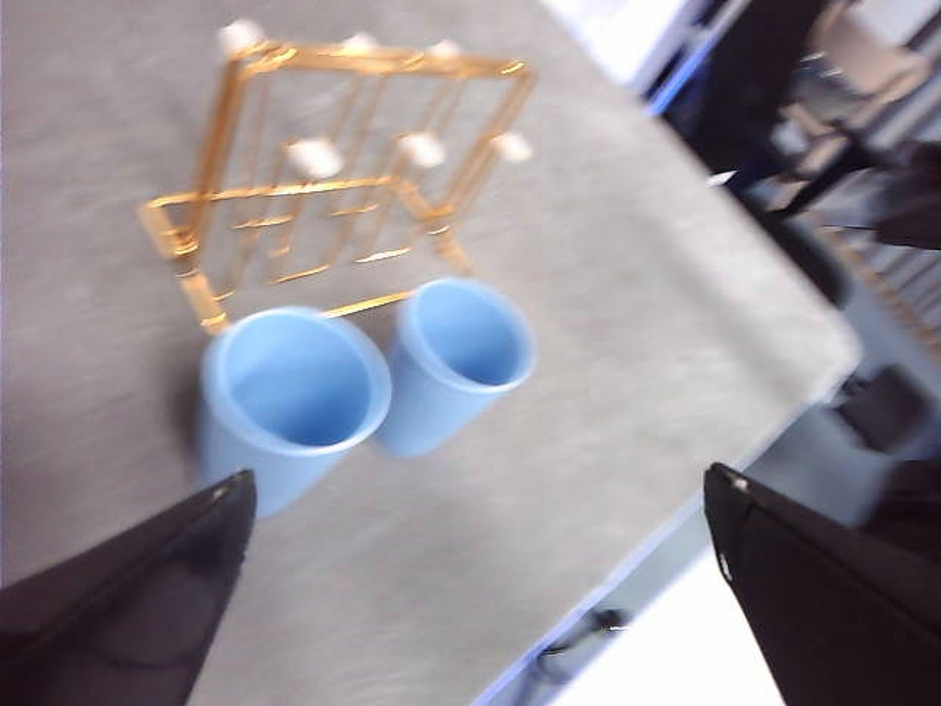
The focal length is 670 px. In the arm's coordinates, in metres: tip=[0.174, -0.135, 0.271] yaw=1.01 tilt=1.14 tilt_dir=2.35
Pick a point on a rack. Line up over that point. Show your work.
Rack: at (377, 59)
Going straight down, the gripper lands: below the image
Error right in the image ≈ -0.027 m
Error up in the image ≈ 0.328 m
Image right, in the arm's axes = (cos(yaw), sin(yaw)) = (cos(1.01), sin(1.01)) = (0.532, 0.847)
Image up, in the arm's axes = (-sin(yaw), cos(yaw)) = (-0.847, 0.532)
Move = error right × image right + error up × image up = -0.027 × (0.532, 0.847) + 0.328 × (-0.847, 0.532) = (-0.292, 0.152) m
Target = tip + move = (0.174, -0.135) + (-0.292, 0.152) = (-0.118, 0.017) m
Distance to move = √((-0.292)² + 0.152²) = 0.329 m
Already lined up (within 0.02 m)? 0.329 ≥ 0.02, so no
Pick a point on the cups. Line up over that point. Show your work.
Cups: at (294, 389)
Going straight down, the gripper lands: below the image
Error right in the image ≈ -0.018 m
Error up in the image ≈ 0.169 m
Image right, in the arm's axes = (cos(yaw), sin(yaw)) = (cos(1.01), sin(1.01)) = (0.532, 0.847)
Image up, in the arm's axes = (-sin(yaw), cos(yaw)) = (-0.847, 0.532)
Move = error right × image right + error up × image up = -0.018 × (0.532, 0.847) + 0.169 × (-0.847, 0.532) = (-0.153, 0.075) m
Target = tip + move = (0.174, -0.135) + (-0.153, 0.075) = (0.021, -0.060) m
Distance to move = √((-0.153)² + 0.075²) = 0.170 m
Already lined up (within 0.02 m)? 0.170 ≥ 0.02, so no
